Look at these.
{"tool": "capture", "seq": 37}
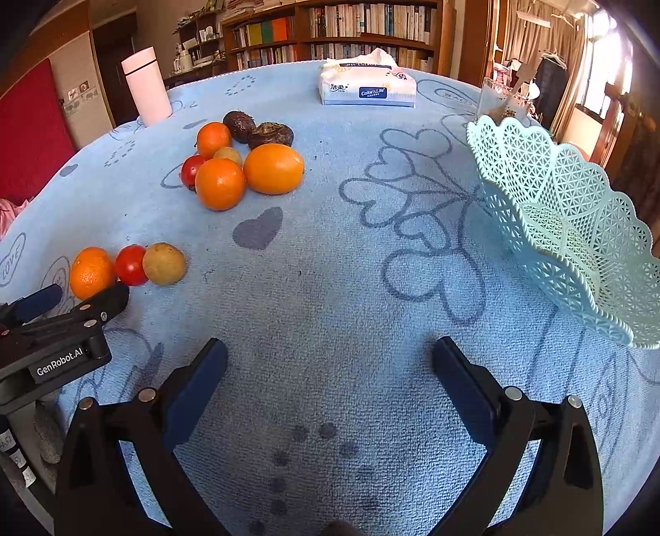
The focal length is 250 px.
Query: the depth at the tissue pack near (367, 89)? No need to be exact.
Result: 259 mm
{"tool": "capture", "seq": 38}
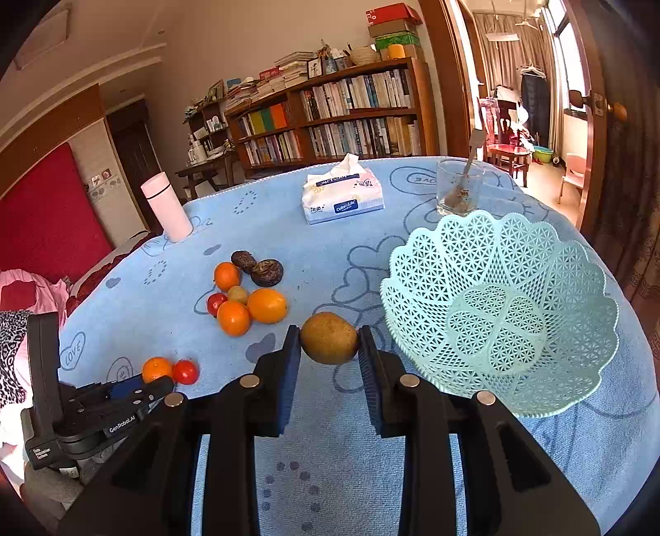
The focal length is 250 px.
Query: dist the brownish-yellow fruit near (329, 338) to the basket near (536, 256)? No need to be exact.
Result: 239 mm
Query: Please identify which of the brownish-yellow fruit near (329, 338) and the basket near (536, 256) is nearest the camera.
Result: The brownish-yellow fruit
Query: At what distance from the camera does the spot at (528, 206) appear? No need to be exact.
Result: 297 mm
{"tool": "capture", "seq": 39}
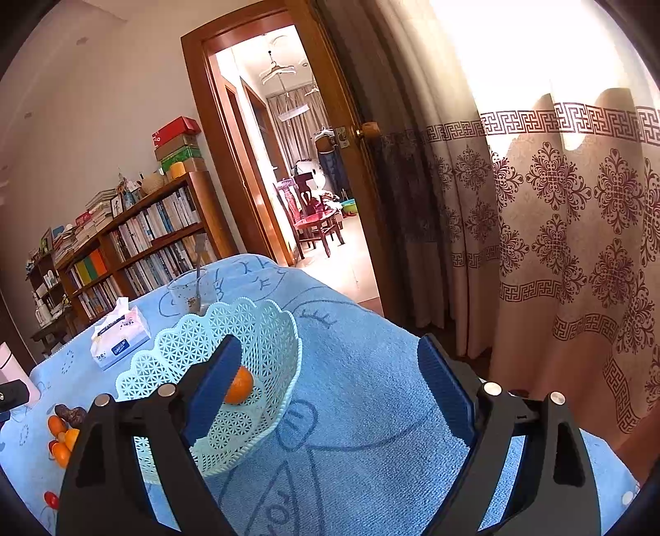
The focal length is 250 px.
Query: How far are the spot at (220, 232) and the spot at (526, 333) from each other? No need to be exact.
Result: 1368 mm
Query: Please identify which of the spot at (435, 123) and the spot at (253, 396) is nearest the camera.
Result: The spot at (253, 396)
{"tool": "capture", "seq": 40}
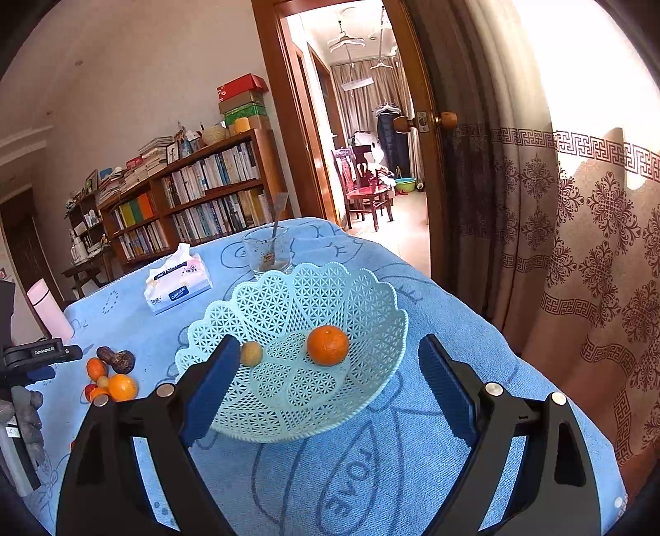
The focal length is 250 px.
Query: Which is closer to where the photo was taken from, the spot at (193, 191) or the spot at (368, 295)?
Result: The spot at (368, 295)
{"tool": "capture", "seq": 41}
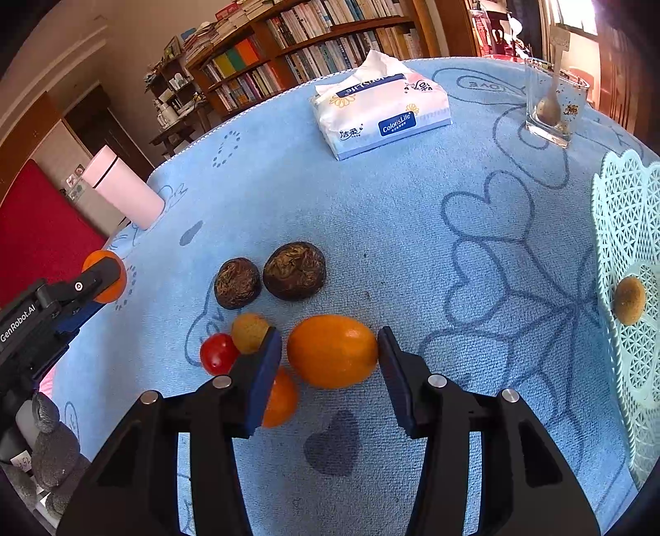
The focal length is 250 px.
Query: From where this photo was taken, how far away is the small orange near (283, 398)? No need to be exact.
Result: 112 mm
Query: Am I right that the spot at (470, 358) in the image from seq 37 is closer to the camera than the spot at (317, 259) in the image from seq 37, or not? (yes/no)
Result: Yes
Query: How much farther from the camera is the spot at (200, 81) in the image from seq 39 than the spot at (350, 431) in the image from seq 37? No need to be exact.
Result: 942 mm
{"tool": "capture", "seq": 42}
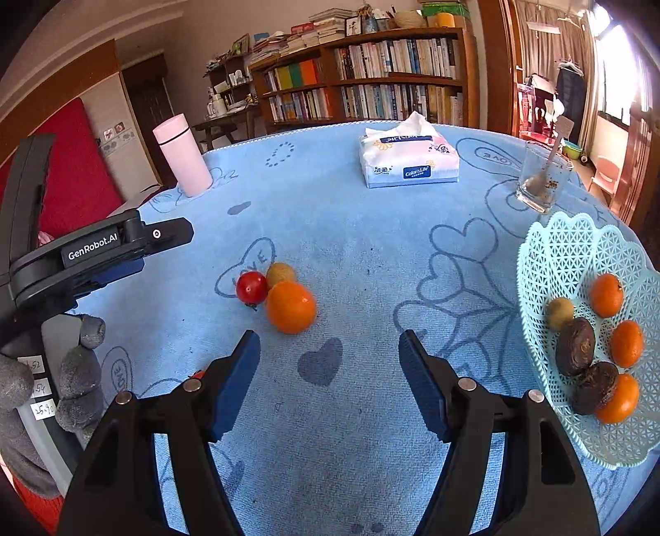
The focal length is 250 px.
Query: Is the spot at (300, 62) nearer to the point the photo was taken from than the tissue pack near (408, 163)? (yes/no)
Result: No
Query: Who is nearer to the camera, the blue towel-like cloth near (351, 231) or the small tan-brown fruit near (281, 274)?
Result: The small tan-brown fruit
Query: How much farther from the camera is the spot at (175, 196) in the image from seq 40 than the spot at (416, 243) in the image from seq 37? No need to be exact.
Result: 1233 mm
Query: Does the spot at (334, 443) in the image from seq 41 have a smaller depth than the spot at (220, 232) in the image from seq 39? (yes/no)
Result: Yes
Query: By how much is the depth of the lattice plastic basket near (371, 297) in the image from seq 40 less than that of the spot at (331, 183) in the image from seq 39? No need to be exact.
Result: 4212 mm
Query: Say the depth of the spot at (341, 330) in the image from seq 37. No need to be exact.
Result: 115 mm
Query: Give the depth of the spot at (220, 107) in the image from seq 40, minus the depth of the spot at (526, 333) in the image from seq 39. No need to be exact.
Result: 571 mm
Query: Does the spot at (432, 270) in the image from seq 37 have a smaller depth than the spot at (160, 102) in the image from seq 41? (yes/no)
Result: Yes
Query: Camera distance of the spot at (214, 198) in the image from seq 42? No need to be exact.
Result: 378 mm
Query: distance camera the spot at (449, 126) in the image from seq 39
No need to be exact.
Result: 567 mm
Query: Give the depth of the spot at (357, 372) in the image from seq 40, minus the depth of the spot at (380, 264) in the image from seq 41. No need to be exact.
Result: 60 mm
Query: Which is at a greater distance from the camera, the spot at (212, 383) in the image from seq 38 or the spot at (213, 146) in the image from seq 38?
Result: The spot at (213, 146) in the image from seq 38
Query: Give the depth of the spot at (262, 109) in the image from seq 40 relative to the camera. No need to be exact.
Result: 1156 mm
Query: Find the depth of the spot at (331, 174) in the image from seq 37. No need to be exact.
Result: 184 mm
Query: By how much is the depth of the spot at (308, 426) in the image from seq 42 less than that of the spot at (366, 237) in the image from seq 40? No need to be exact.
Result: 2480 mm
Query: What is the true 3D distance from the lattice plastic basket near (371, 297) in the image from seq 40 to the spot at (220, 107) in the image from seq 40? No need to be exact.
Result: 1384 mm
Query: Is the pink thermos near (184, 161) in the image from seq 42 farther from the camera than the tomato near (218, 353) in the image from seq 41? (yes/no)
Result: Yes
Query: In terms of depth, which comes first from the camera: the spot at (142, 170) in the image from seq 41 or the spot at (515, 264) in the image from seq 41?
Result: The spot at (515, 264) in the image from seq 41
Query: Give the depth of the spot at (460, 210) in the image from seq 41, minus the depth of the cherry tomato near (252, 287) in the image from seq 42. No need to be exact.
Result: -56 mm
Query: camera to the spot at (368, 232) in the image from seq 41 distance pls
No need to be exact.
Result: 169 mm
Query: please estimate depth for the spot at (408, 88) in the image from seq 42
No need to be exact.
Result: 990 mm
